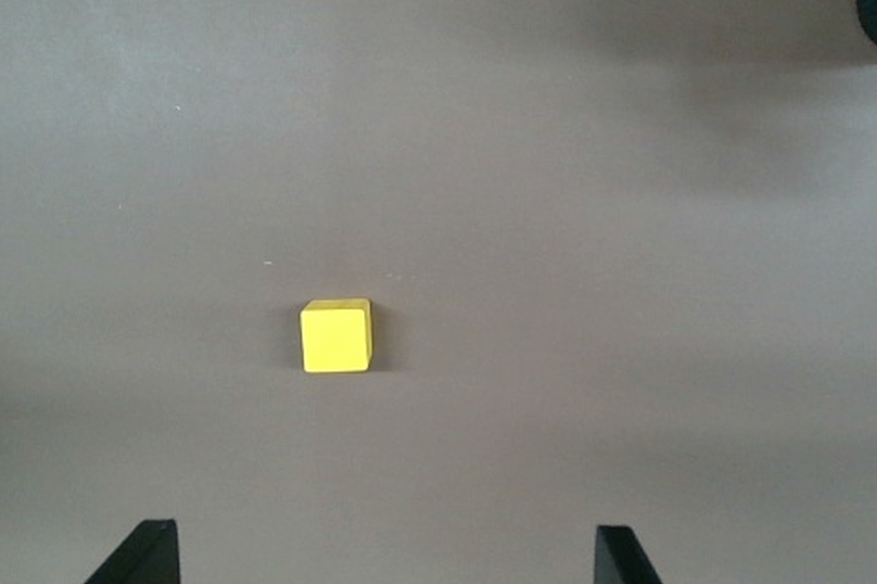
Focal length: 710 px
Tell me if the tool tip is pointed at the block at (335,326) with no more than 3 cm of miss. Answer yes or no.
No.
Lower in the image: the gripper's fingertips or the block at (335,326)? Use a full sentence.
The gripper's fingertips are lower in the image.
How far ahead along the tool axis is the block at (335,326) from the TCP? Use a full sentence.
The gripper's remaining advance to be level with the block at (335,326) is 37.7 cm.
